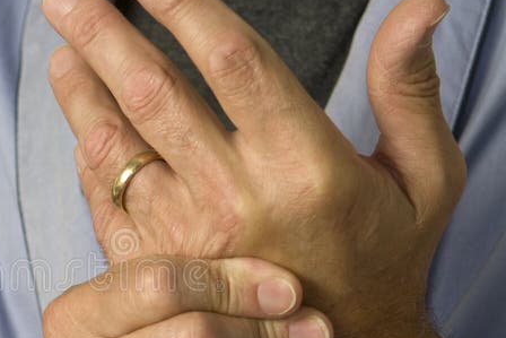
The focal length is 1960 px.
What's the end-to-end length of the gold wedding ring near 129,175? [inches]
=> Approx. 0.9 inches.
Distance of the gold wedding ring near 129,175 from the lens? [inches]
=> Approx. 27.6 inches.
